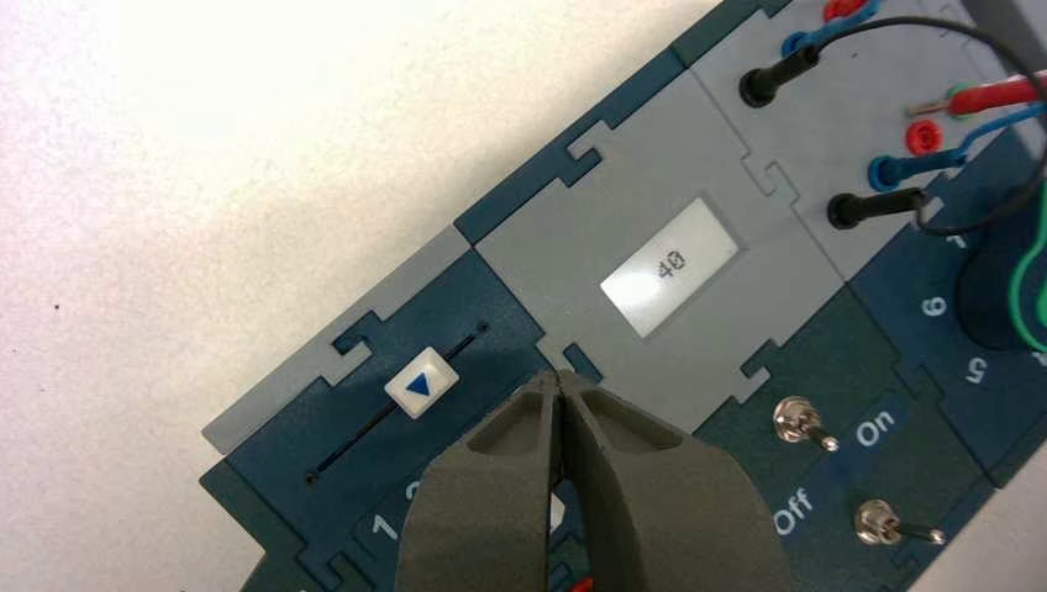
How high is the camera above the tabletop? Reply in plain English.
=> The camera is at 10.3 in.
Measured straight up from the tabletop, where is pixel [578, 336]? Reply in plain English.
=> Its height is 3.5 in.
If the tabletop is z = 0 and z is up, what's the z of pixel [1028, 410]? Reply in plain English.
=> It's 3.5 in up.
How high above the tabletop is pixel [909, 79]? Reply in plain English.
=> Its height is 3.6 in.
